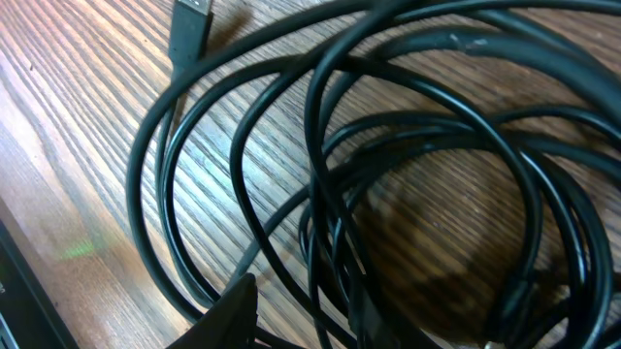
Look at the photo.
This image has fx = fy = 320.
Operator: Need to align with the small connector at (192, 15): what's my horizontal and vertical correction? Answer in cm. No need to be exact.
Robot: Left 4 centimeters and up 8 centimeters.
